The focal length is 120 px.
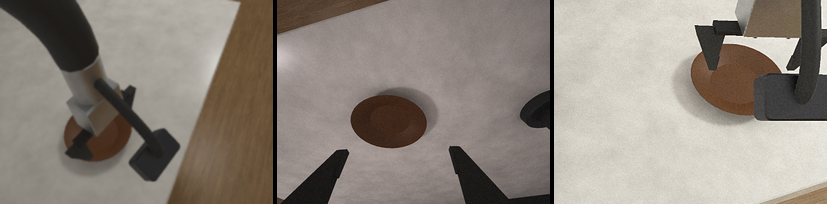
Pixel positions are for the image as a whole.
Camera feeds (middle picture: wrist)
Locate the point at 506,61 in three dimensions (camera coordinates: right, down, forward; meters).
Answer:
(0.152, -0.065, 0.195)

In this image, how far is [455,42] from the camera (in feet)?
0.575

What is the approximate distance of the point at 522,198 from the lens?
1.947ft

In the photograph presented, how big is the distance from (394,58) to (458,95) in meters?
0.135

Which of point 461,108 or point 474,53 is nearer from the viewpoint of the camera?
point 474,53

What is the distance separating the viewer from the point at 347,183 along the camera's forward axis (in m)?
0.427

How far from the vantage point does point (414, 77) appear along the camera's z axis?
20.5 cm

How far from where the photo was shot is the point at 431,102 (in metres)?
0.237

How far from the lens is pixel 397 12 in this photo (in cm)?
15.2

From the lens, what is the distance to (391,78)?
204 mm

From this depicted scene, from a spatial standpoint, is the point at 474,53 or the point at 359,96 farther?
the point at 359,96

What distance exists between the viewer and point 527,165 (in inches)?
16.04

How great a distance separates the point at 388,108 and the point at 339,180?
37.0 cm

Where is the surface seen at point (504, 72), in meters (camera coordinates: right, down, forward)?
(0.155, -0.051, 0.206)

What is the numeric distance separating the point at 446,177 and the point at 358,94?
422 mm

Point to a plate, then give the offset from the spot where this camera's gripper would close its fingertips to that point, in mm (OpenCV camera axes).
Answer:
[388,121], offset (-41, 3, 156)

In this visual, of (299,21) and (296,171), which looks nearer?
(296,171)

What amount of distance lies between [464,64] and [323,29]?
20.8cm
